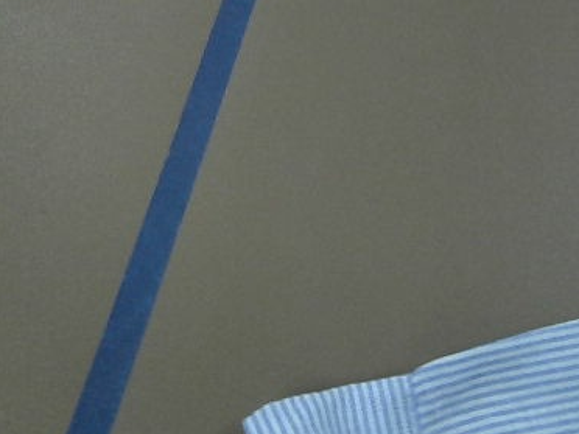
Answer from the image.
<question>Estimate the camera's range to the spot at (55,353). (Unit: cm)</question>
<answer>approx. 18.7 cm</answer>
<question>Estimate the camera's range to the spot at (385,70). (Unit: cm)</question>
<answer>approx. 21.8 cm</answer>
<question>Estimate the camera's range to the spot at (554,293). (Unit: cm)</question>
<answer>approx. 19.7 cm</answer>
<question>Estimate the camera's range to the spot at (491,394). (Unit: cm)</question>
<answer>approx. 18.4 cm</answer>
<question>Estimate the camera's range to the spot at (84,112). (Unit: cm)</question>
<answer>approx. 21.0 cm</answer>
